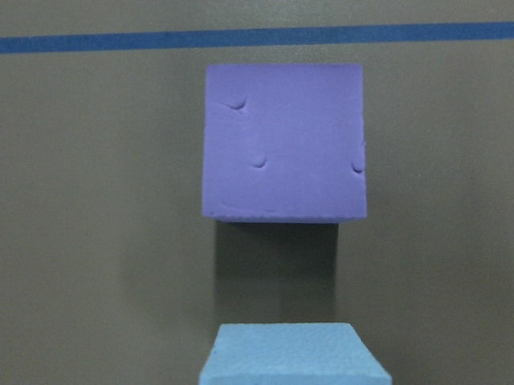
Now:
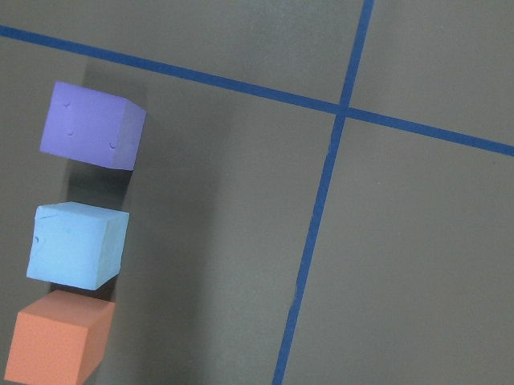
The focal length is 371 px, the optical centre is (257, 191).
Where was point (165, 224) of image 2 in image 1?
[426, 313]
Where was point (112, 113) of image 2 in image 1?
[340, 99]
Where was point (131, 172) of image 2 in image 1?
[337, 228]
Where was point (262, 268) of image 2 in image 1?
out of view
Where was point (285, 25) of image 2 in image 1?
out of view
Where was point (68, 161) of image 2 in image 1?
[218, 239]
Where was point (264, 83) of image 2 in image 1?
out of view
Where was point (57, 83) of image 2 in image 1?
[210, 68]
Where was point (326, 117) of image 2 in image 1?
out of view
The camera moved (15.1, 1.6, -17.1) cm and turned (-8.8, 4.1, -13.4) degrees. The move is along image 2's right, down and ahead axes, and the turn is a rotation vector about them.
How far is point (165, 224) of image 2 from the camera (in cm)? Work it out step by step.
In image 1: (426, 313)
Lens distortion: small
Without the rotation = (426, 313) rotated by (8.8, -4.1, 13.4) degrees = (365, 280)
Shift in x = 365 − 165 = 200 px
Pixels from centre = 365 − 257 = 108 px
Depth = (focal length × move right − pixels from centre × move ahead) ÷ shift = (371 × 15.1 − 108 × (-17.1)) ÷ 200 = (5602.1 − (-1846.8)) ÷ 200 = 7448.9 ÷ 200 = 37.2 cm
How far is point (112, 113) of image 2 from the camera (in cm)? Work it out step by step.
In image 1: (340, 99)
Lens distortion: small
Without the rotation = (340, 99) rotated by (8.8, -4.1, 13.4) degrees = (342, 58)
Shift in x = 342 − 112 = 230 px
Pixels from centre = 342 − 257 = 85 px
Depth = (focal length × move right − pixels from centre × move ahead) ÷ shift = (371 × 15.1 − 85 × (-17.1)) ÷ 230 = (5602.1 − (-1453.5)) ÷ 230 = 7055.6 ÷ 230 = 30.7 cm
